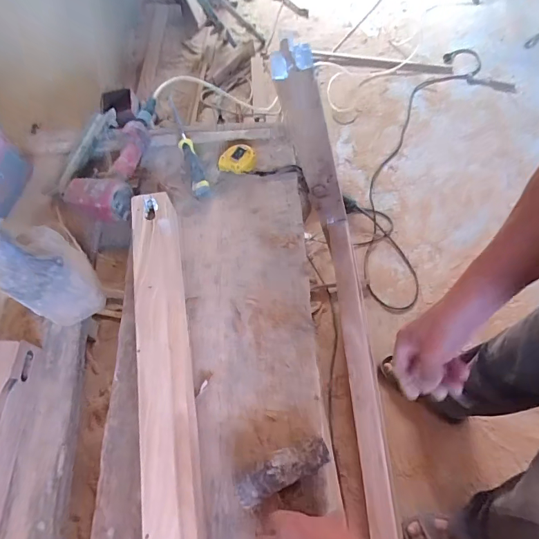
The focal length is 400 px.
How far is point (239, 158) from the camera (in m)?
0.727
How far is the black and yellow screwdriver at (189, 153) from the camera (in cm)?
76.2
